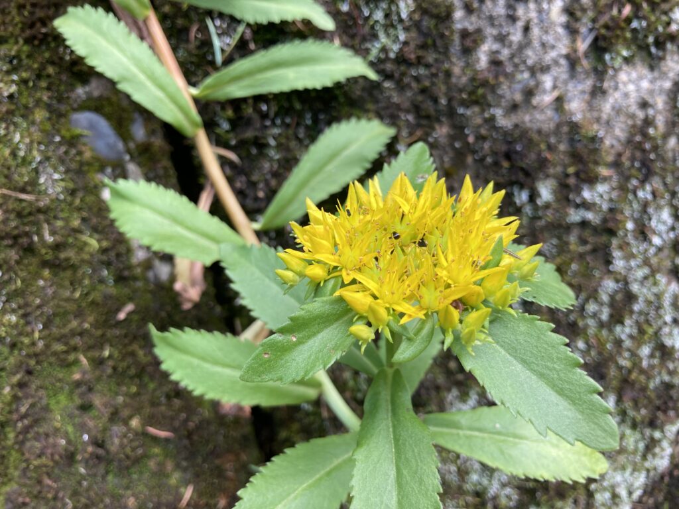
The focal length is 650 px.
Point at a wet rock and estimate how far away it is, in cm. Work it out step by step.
Position in the image: (100, 136)
Endpoints: (75, 112), (124, 160)
Apparent size = sqrt((124 - 75)**2 + (160 - 112)**2) = 69 px
Physical size ~ 1.9 cm
Depth = focal length * physical size / apparent size = 650 * 1.9 / 69 = 17.9 cm
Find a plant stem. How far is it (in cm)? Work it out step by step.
Position in the image: (201, 136)
Endpoints: (148, 14), (248, 242)
Apparent size = sqrt((248 - 148)**2 + (242 - 14)**2) = 249 px
Physical size ~ 7.3 cm
Depth = focal length * physical size / apparent size = 650 * 7.3 / 249 = 19.1 cm
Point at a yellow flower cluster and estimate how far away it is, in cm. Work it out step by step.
Position in the image: (413, 255)
Endpoints: (280, 253), (535, 265)
Apparent size = sqrt((535 - 280)**2 + (265 - 253)**2) = 255 px
Physical size ~ 5.1 cm
Depth = focal length * physical size / apparent size = 650 * 5.1 / 255 = 13.0 cm
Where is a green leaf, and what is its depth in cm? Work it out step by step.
Position in the image: (514, 445)
Endpoints: (424, 419), (603, 472)
Apparent size = sqrt((603 - 424)**2 + (472 - 419)**2) = 187 px
Physical size ~ 4.6 cm
Depth = focal length * physical size / apparent size = 650 * 4.6 / 187 = 16.0 cm
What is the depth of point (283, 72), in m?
0.186
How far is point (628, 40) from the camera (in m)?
0.197
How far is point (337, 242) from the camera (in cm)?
13.2
